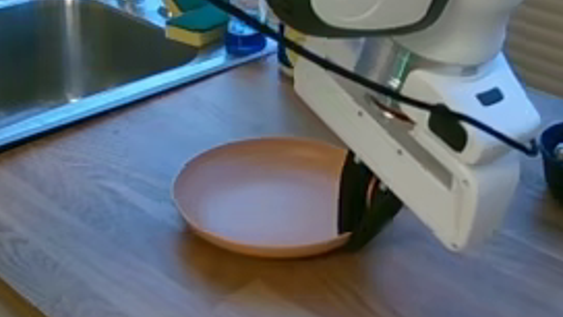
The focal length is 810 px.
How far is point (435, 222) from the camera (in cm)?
55.9
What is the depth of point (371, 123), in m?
0.583
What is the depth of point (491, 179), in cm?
51.2
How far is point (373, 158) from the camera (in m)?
0.592
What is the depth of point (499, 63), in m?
0.528
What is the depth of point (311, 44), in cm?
61.2
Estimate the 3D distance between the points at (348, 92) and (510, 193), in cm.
14.0
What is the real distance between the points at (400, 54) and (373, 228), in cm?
17.1
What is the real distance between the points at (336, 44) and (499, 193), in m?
0.161
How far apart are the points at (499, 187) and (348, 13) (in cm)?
16.0
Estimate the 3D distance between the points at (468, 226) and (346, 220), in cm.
14.1
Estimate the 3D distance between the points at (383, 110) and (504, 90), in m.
0.079
